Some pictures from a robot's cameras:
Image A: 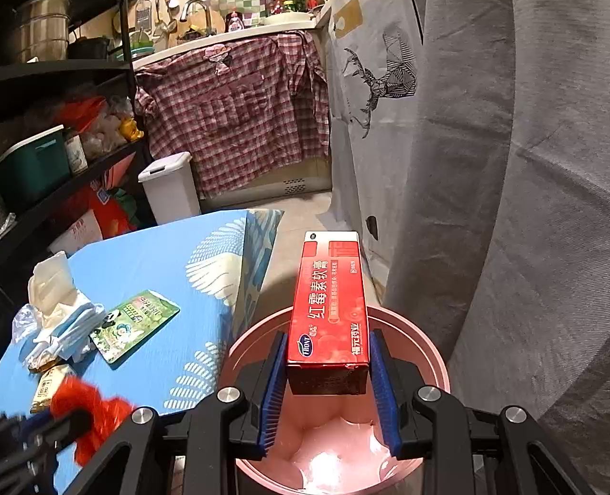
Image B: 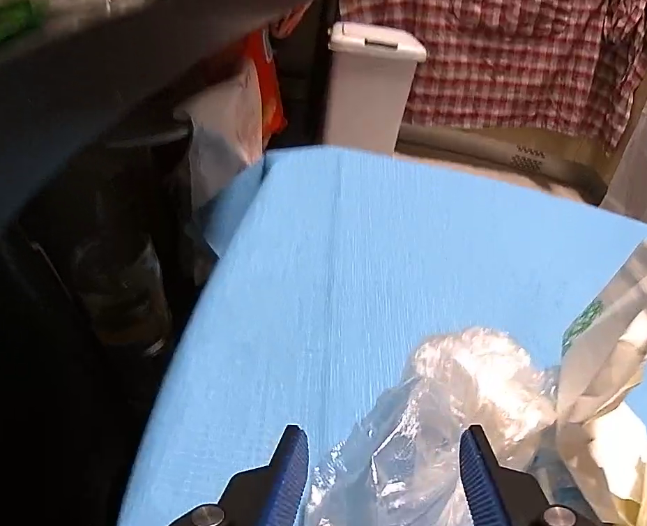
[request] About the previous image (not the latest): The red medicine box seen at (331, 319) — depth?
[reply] 12.2 centimeters
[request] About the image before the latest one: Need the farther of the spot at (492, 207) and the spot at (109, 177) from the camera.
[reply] The spot at (109, 177)
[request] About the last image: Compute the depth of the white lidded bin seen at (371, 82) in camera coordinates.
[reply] 81.7 centimeters
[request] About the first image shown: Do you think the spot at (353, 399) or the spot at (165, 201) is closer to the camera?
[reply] The spot at (353, 399)
